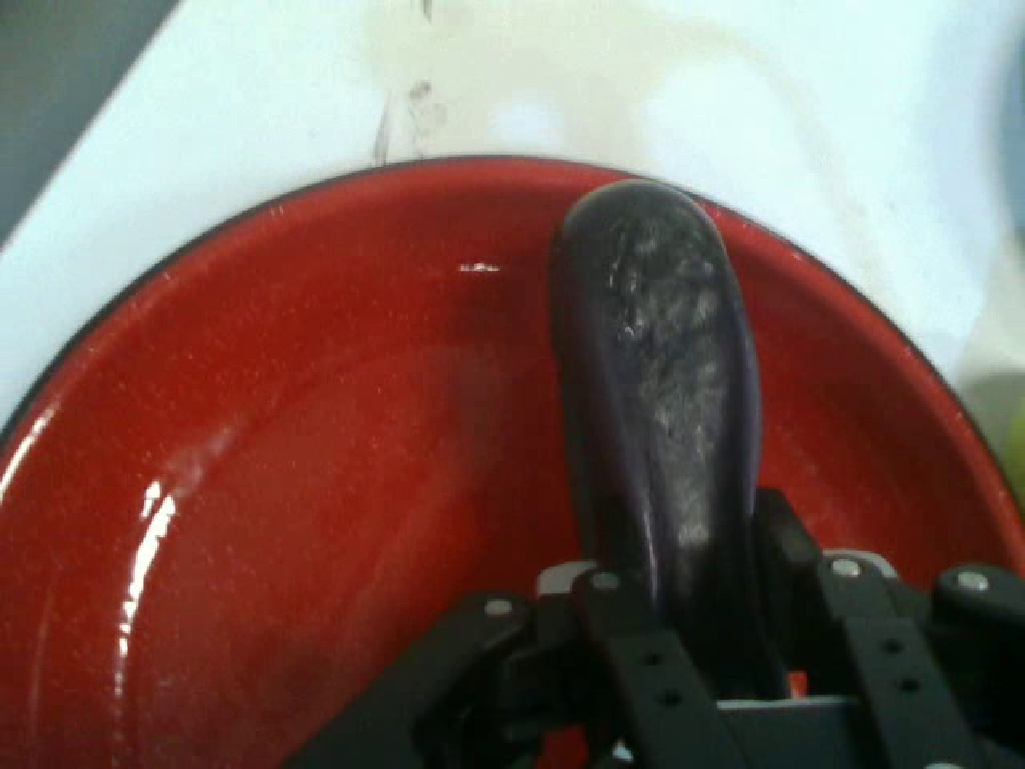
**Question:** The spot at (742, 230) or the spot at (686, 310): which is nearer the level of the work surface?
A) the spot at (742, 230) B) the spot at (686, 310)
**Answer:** A

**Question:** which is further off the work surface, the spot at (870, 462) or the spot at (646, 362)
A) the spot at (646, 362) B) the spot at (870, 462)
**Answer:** A

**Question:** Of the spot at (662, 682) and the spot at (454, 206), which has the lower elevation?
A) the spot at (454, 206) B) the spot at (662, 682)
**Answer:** A

